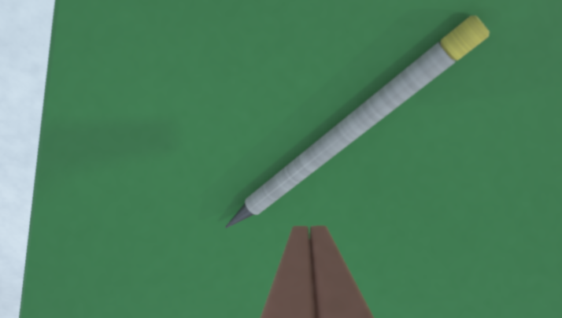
<question>Tell me whether the pen at [367, 115] is closer to the camera than the point at [257, 276]. Answer yes or no.</question>
<answer>Yes.</answer>
<question>Tell me whether the point at [458, 106] is closer to the camera than the point at [13, 280]. Answer yes or no.</question>
<answer>Yes.</answer>
<question>Tell me whether the point at [147, 171] is closer to the camera than the point at [114, 242]. Answer yes or no.</question>
<answer>Yes.</answer>
<question>Tell me whether the point at [206, 312] is closer to the camera than the point at [292, 126]. Answer yes or no.</question>
<answer>No.</answer>
<question>Could you work out the distance between the point at [147, 171] and the pen at [367, 115]? Tell me briefly.</question>
<answer>About 9 cm apart.</answer>
<question>What's the straight distance from the point at [206, 312] over to the point at [114, 242]? Tell me briefly.</question>
<answer>8 cm</answer>
